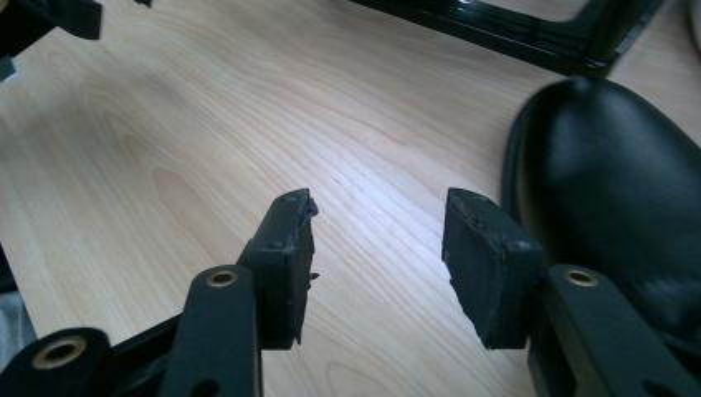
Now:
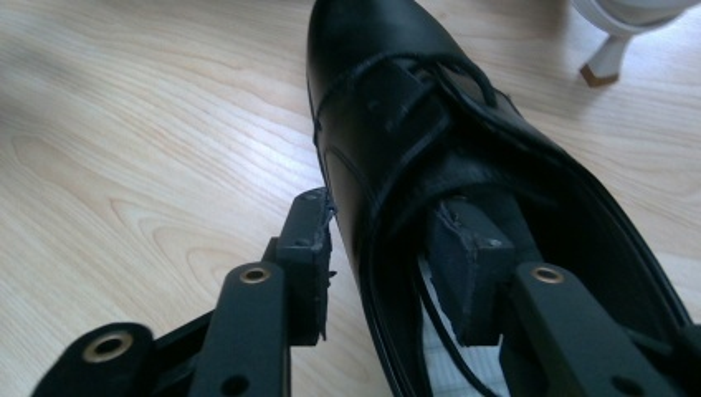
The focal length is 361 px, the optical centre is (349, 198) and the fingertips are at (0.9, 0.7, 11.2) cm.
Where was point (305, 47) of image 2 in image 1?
[499, 142]
